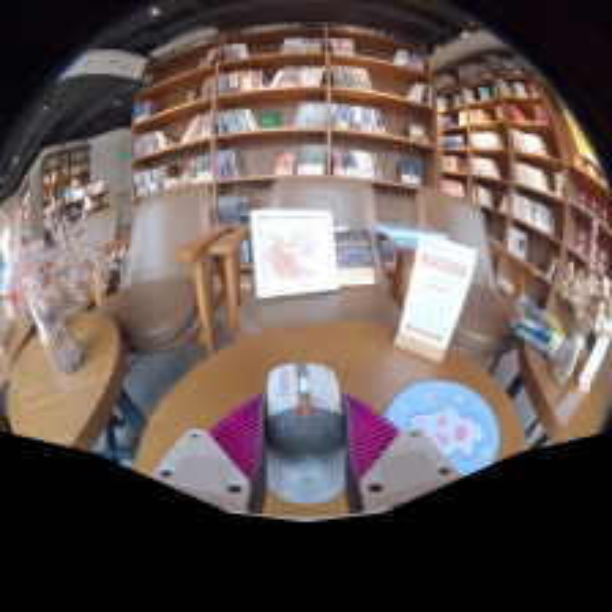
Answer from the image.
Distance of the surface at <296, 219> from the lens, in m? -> 0.783m
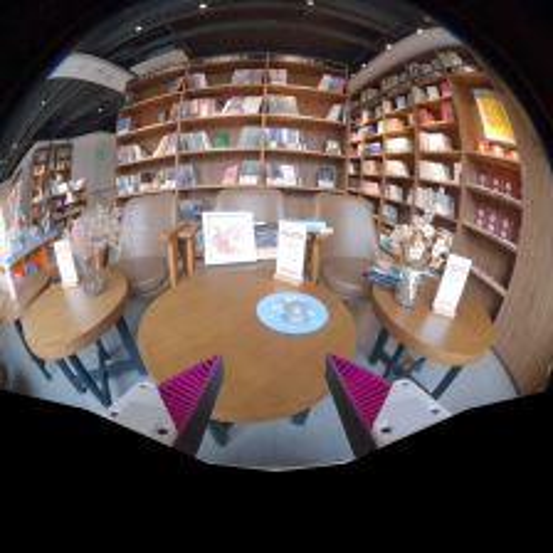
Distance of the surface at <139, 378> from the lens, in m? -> 0.807m
